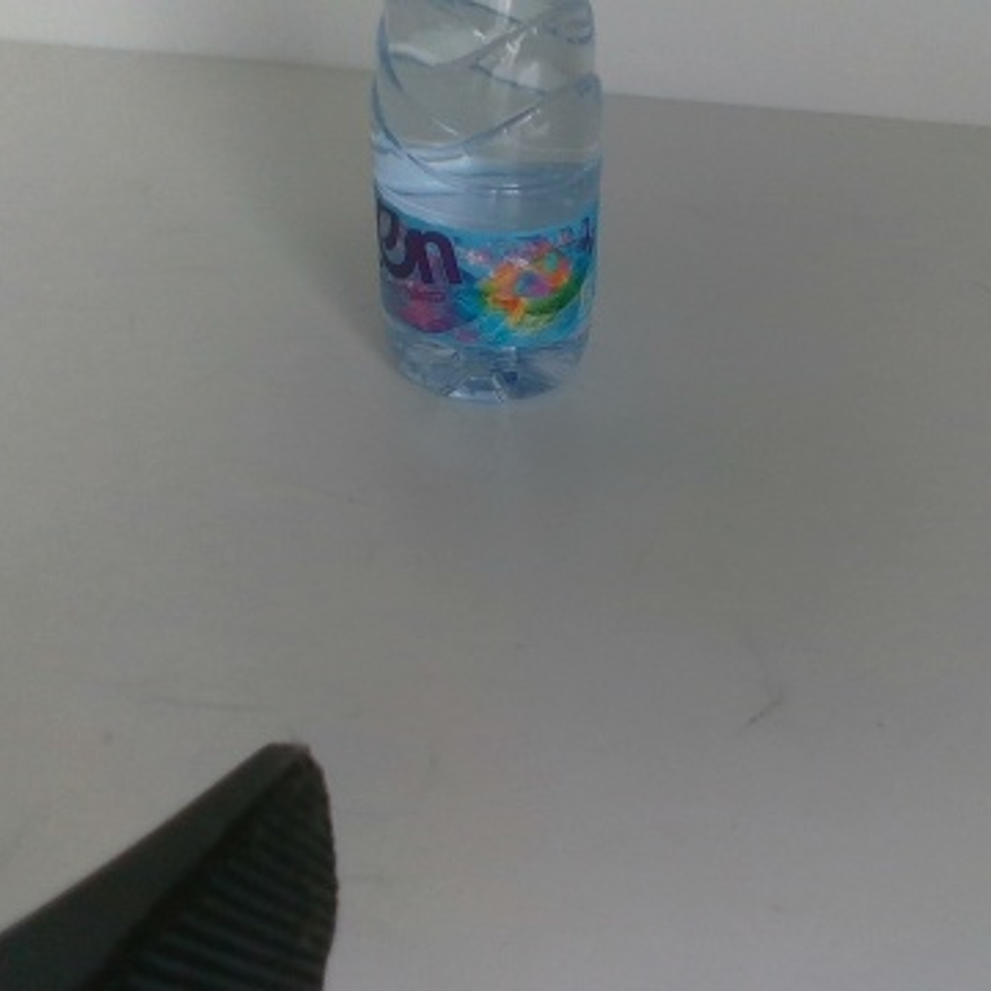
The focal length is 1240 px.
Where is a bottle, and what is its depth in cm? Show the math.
Pixel: (488, 83)
Edges: (378, 200), (595, 200)
Apparent size = 595 − 378 = 217 px
Real size ≈ 6.1 cm
Depth = focal length × real size / apparent size = 1240 × 6.1 / 217 = 34.9 cm
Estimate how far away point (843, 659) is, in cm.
30.7
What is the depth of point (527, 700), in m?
0.286
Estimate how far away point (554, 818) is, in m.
0.260
